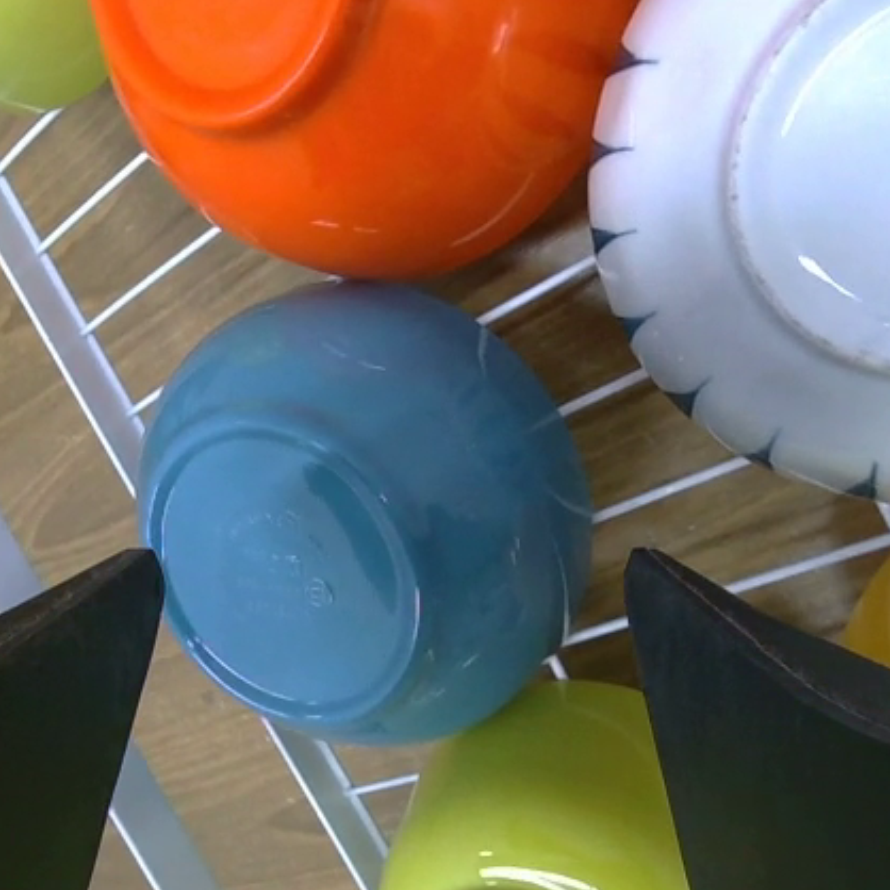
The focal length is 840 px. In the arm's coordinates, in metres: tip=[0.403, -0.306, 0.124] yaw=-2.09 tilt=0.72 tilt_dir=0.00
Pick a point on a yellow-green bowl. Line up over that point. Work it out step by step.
Yellow-green bowl: at (535, 852)
Spot straight below the gripper: (421, 542)
Gap right in the picture ≈ 0.026 m
Gap up in the picture ≈ -0.065 m
Picture right, in the arm's axes = (cos(yaw), sin(yaw)) = (cos(-2.09), sin(-2.09)) = (-0.496, -0.868)
Picture up, in the arm's axes = (-sin(yaw), cos(yaw)) = (0.868, -0.496)
Move = gap right × picture right + gap up × picture up = 0.026 × (-0.496, -0.868) + (-0.065) × (0.868, -0.496) = (-0.069, 0.010) m
Goal = tip + move = (0.403, -0.306) + (-0.069, 0.010) = (0.334, -0.296) m
Length of the move = √((-0.069)² + 0.010²) = 0.070 m
Lined up before the move (within 0.02 m)? 0.070 ≥ 0.02, so no
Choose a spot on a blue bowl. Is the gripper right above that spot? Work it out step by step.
Blue bowl: at (365, 490)
Spot straight below the gripper: (421, 542)
Gap right in the picture ≈ -0.011 m
Gap up in the picture ≈ 0.009 m
Picture right, in the arm's axes = (cos(yaw), sin(yaw)) = (cos(-2.09), sin(-2.09)) = (-0.496, -0.868)
Picture up, in the arm's axes = (-sin(yaw), cos(yaw)) = (0.868, -0.496)
Move = gap right × picture right + gap up × picture up = -0.011 × (-0.496, -0.868) + 0.009 × (0.868, -0.496) = (0.013, 0.005) m
Goal = tip + move = (0.403, -0.306) + (0.013, 0.005) = (0.416, -0.301) m
Length of the move = √(0.013² + 0.005²) = 0.014 m
Lined up (within 0.02 m)? 0.014 < 0.02, so yes
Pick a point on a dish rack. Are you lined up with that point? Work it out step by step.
Dish rack: at (795, 548)
Spot straight below the gripper: (421, 542)
Gap right in the picture ≈ 0.069 m
Gap up in the picture ≈ -0.023 m
Picture right, in the arm's axes = (cos(yaw), sin(yaw)) = (cos(-2.09), sin(-2.09)) = (-0.496, -0.868)
Picture up, in the arm's axes = (-sin(yaw), cos(yaw)) = (0.868, -0.496)
Move = gap right × picture right + gap up × picture up = 0.069 × (-0.496, -0.868) + (-0.023) × (0.868, -0.496) = (-0.054, -0.048) m
Goal = tip + move = (0.403, -0.306) + (-0.054, -0.048) = (0.349, -0.354) m
Length of the move = √((-0.054)² + (-0.048)²) = 0.072 m
Lined up (within 0.02 m)? 0.072 ≥ 0.02, so no
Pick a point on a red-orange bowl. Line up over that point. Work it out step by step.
Red-orange bowl: at (369, 107)
Spot straight below the gripper: (421, 542)
Gap right in the picture ≈ -0.005 m
Gap up in the picture ≈ 0.078 m
Picture right, in the arm's axes = (cos(yaw), sin(yaw)) = (cos(-2.09), sin(-2.09)) = (-0.496, -0.868)
Picture up, in the arm's axes = (-sin(yaw), cos(yaw)) = (0.868, -0.496)
Move = gap right × picture right + gap up × picture up = -0.005 × (-0.496, -0.868) + 0.078 × (0.868, -0.496) = (0.070, -0.034) m
Goal = tip + move = (0.403, -0.306) + (0.070, -0.034) = (0.473, -0.340) m
Length of the move = √(0.070² + (-0.034)²) = 0.078 m
Lined up before the move (within 0.02 m)? 0.078 ≥ 0.02, so no
